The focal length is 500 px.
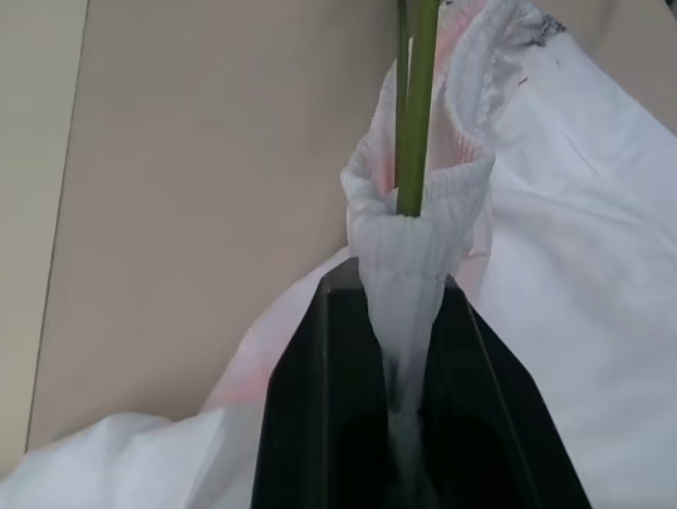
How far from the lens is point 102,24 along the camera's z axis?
342mm

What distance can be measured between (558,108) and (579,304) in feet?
0.31

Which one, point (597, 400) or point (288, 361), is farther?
point (597, 400)

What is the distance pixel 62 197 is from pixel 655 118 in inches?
12.52

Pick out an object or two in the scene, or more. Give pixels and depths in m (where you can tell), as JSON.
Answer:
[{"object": "gathered waistband", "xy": [412, 285], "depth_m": 0.067}, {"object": "hanger", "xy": [420, 97]}]

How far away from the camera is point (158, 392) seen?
0.737ft

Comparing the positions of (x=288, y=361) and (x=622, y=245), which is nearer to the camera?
(x=288, y=361)

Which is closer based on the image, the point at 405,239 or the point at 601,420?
the point at 405,239

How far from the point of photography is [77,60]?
33.1 cm

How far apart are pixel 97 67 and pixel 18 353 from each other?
19.2 cm

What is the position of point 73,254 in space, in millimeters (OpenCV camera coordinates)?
(-146, 0, 267)

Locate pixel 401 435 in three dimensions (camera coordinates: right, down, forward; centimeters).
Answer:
(0.8, 2.4, 6.6)

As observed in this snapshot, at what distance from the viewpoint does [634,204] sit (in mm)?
220

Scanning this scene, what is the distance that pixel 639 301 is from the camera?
0.20 m

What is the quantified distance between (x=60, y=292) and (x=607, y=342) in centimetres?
26.4

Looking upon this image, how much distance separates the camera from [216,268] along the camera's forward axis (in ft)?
0.79

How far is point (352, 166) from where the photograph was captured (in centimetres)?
9.2

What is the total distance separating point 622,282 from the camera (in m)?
0.21
